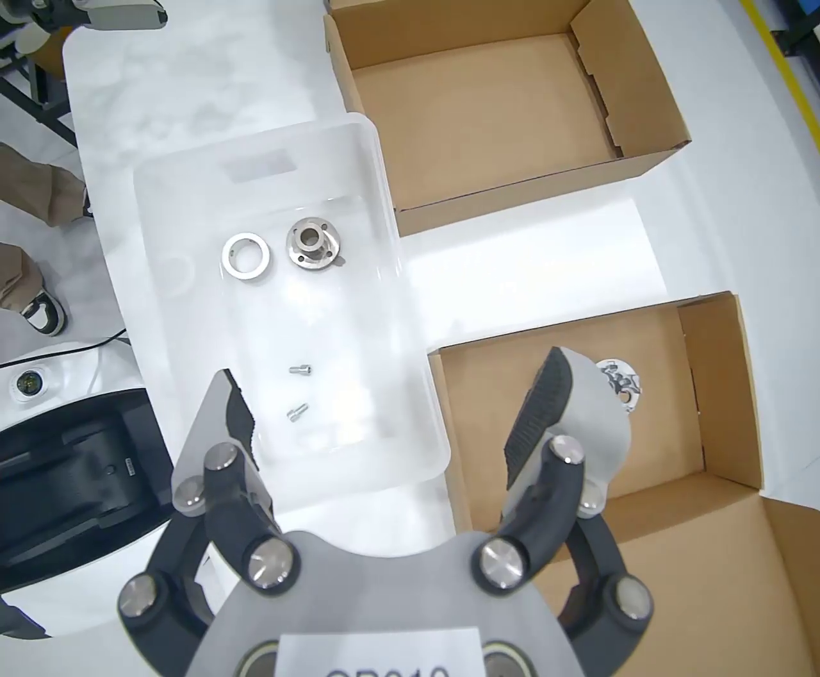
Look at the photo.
Tell me if the metal hub is wider than 0.14 metres. Yes or no?

No.

Give me the depth of the metal hub. Give it in m. Answer in a sentence.

The metal hub appears at a camera distance of 0.326 metres.

